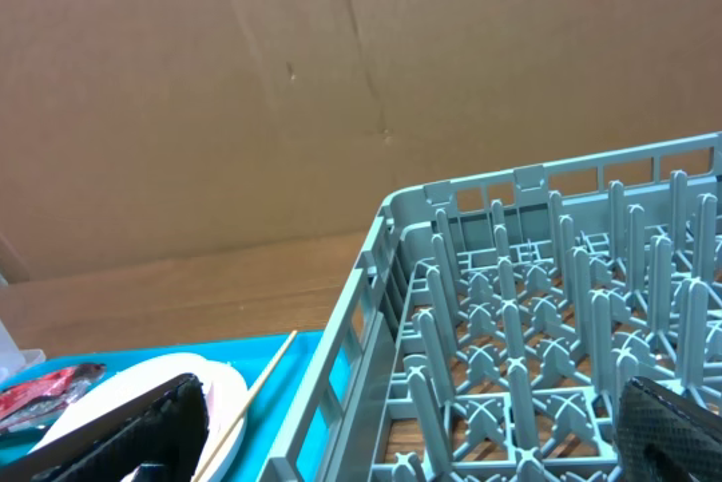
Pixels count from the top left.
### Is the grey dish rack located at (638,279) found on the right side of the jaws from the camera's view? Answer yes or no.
Yes

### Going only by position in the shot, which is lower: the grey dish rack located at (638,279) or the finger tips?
The finger tips

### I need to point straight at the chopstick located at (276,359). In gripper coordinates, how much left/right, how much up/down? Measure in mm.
118 mm left, 178 mm down

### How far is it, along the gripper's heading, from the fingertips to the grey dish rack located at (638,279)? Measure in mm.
About 244 mm

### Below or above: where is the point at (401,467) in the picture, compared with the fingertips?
Below

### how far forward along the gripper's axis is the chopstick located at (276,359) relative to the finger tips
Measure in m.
About 0.224 m

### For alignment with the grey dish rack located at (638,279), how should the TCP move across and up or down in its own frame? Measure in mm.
188 mm right, 109 mm down

